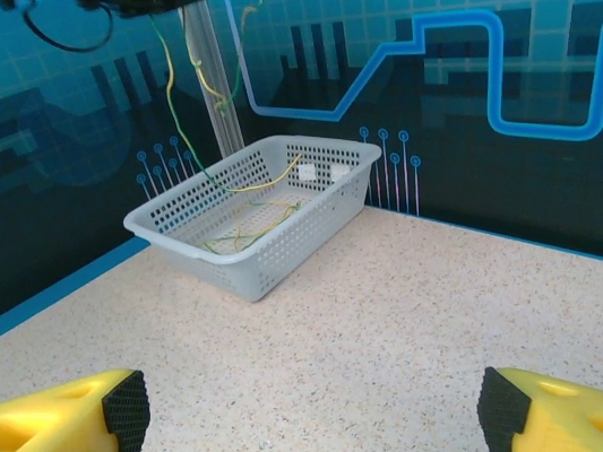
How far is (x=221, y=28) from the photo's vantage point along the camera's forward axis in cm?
82.8

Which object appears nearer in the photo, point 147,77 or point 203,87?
point 147,77

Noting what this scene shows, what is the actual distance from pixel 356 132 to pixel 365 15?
182mm

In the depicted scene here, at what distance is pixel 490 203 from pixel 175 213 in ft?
1.576

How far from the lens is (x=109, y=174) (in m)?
0.791

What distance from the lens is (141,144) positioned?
0.823 metres

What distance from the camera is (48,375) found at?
551mm

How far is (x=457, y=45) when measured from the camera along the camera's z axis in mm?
557

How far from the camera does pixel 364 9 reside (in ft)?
2.025

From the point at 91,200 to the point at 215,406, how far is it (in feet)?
1.577

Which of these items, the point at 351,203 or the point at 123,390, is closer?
the point at 123,390

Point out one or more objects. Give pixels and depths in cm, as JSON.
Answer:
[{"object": "white basket", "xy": [282, 252], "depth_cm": 58.4}]

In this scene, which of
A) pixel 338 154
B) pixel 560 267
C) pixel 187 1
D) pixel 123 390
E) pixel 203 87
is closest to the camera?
pixel 123 390

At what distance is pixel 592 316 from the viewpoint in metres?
0.467

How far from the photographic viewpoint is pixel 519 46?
511mm

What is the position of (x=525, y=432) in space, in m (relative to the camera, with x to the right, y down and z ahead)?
(0.039, 0.036, 0.075)

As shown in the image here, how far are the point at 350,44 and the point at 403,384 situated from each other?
0.486 m

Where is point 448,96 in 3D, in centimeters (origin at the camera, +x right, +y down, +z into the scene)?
(19.9, -17.6, 59.7)
